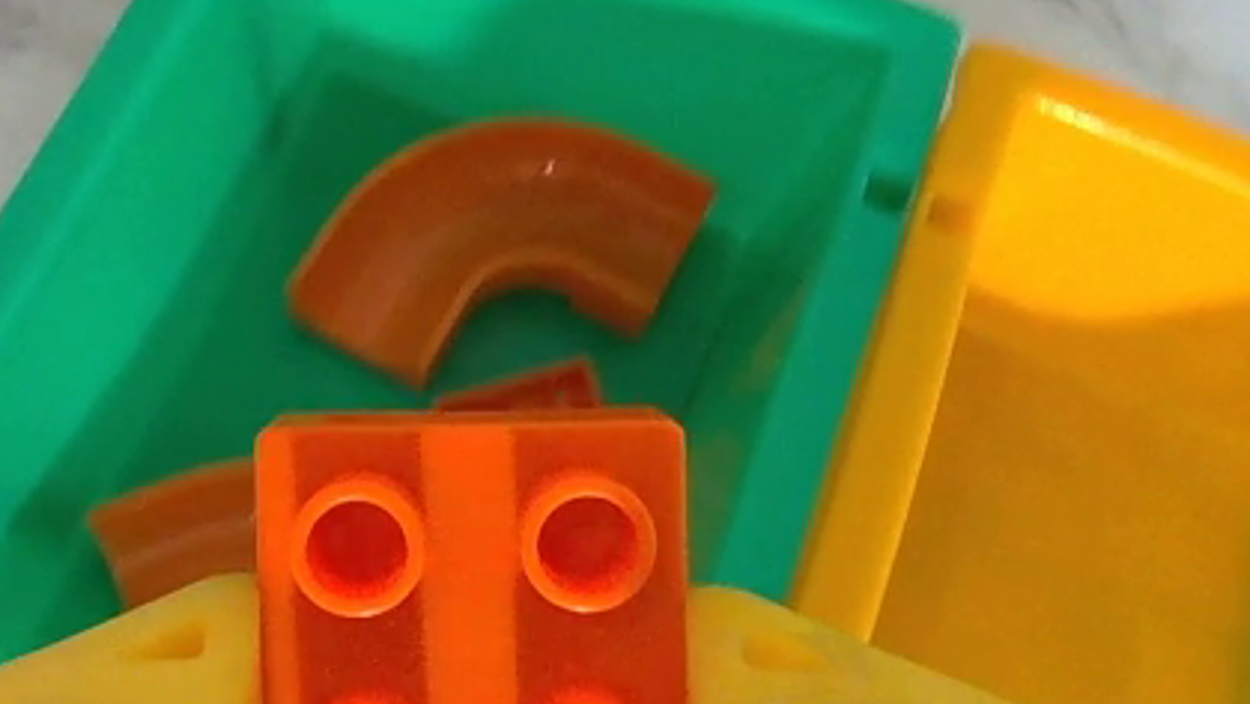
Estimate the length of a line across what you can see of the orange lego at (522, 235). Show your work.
Physical size ~ 8.8 cm
Edge pixels: (291, 293), (711, 189)
Size in the image = sqrt((711 - 291)**2 + (293 - 189)**2) = 433 px
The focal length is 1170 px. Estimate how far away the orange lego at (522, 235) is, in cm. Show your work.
Distance from the camera = focal length * physical size / size in the image = 1170 * 8.8 / 433 = 23.8 cm
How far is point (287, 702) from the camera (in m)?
0.082
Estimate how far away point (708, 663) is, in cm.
7.8
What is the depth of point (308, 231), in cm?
24.8
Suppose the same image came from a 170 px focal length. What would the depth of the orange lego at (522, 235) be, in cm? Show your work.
Distance from the camera = focal length * physical size / size in the image = 170 * 8.8 / 433 = 3.5 cm
